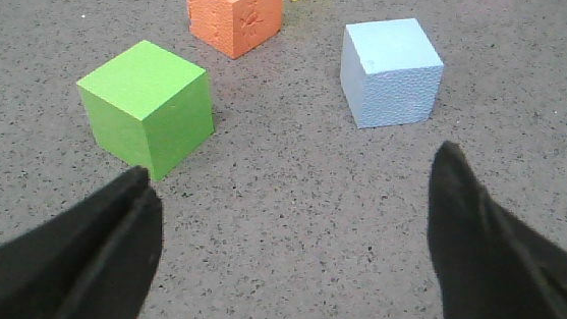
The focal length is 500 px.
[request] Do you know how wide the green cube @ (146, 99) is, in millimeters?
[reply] 91 millimeters.
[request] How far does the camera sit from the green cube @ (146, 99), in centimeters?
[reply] 32.0 centimeters.
